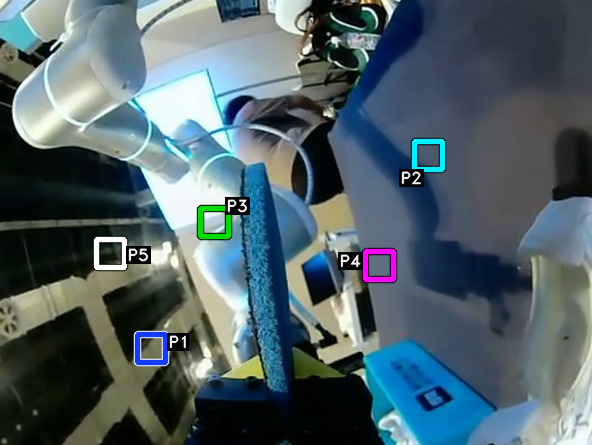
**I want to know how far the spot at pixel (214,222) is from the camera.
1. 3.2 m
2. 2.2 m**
2

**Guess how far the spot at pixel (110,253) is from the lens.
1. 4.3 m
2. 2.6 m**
1

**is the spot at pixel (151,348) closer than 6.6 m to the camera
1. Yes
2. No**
1

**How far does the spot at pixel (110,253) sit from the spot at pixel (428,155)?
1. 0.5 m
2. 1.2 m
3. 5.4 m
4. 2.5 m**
3

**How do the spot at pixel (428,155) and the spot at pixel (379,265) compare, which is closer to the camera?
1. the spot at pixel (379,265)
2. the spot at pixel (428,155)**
2

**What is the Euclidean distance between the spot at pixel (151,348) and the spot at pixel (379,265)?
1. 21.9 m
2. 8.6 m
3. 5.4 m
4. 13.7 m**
3

